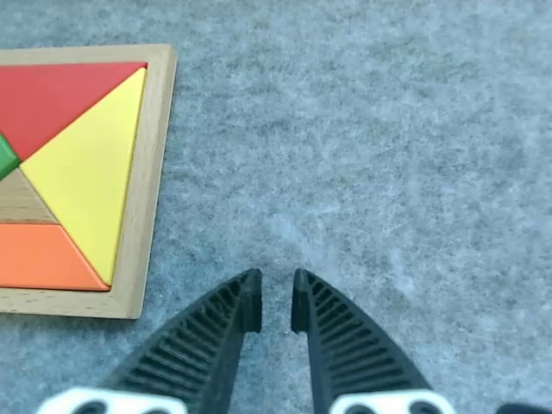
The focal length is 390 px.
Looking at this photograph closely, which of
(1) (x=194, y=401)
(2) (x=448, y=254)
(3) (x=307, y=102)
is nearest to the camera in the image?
(1) (x=194, y=401)

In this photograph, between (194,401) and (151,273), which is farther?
(151,273)

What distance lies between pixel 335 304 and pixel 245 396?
0.058 meters

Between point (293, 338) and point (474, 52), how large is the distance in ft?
0.472

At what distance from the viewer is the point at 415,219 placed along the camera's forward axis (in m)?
0.152

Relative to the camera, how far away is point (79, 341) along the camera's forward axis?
0.151 meters

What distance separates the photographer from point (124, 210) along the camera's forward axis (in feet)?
0.512

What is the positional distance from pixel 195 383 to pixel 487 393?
0.352 ft

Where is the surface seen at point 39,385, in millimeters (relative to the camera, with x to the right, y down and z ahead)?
(-94, 68, 148)

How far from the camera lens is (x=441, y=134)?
16.1cm

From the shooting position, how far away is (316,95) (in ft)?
0.563

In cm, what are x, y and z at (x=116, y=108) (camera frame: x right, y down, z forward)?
(-7.4, -4.3, 17.0)

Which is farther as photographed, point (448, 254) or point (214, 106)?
point (214, 106)

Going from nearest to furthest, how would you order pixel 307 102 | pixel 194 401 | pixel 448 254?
1. pixel 194 401
2. pixel 448 254
3. pixel 307 102

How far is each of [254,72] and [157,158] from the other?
0.193 ft

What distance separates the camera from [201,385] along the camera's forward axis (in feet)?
0.260

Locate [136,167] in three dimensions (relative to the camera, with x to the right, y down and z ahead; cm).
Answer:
(-6.1, -1.6, 16.1)

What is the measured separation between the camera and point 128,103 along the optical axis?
0.170 meters

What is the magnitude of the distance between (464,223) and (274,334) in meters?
0.084

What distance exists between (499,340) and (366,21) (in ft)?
0.476

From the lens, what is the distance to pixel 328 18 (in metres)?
0.183

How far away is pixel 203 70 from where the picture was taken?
18.2cm
